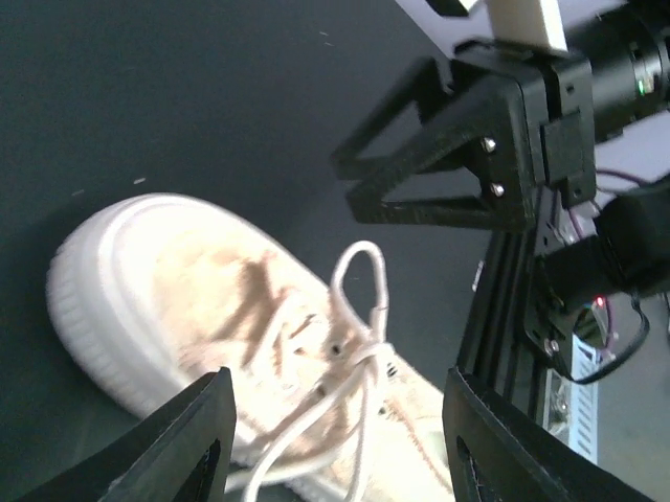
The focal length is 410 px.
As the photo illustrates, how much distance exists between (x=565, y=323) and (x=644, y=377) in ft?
0.577

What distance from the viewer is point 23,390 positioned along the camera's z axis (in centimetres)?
16.0

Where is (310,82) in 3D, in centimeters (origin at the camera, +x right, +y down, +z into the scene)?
(-2.3, -15.2, 36.2)

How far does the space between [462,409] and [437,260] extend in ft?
0.915

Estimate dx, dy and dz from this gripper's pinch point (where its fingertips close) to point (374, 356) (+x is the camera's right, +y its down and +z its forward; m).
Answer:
(0.017, 0.014, 0.095)

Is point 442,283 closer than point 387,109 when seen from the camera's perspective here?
No

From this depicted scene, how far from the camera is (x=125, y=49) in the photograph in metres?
0.261

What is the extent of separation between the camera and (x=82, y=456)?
0.529 ft

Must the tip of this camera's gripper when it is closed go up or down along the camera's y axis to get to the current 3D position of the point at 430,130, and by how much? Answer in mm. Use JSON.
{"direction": "up", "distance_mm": 83}

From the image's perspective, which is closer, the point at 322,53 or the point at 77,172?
the point at 77,172

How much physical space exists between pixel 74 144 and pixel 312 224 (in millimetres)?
147

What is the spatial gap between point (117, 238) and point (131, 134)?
0.361 feet

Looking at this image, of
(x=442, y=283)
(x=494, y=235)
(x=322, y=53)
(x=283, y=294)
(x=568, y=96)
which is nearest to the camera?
(x=568, y=96)

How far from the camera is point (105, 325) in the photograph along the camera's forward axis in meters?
0.149

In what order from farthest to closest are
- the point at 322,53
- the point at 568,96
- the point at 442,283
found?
the point at 322,53 → the point at 442,283 → the point at 568,96

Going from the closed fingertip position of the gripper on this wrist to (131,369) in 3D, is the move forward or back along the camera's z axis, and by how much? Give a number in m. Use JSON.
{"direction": "forward", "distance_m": 0.057}

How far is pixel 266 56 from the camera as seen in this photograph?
342 millimetres

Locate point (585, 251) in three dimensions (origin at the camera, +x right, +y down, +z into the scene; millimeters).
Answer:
(236, -3, 385)

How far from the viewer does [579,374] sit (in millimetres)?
392

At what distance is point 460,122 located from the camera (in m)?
0.157

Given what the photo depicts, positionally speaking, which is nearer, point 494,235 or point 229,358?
point 229,358

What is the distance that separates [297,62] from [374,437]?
12.55 inches

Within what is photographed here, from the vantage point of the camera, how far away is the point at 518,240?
0.450m

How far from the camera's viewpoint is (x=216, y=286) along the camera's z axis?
187mm

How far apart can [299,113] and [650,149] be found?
1.817 ft

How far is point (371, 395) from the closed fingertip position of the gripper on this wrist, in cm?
8.0

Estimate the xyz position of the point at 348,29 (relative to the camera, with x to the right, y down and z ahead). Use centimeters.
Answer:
(1.3, -24.5, 44.6)
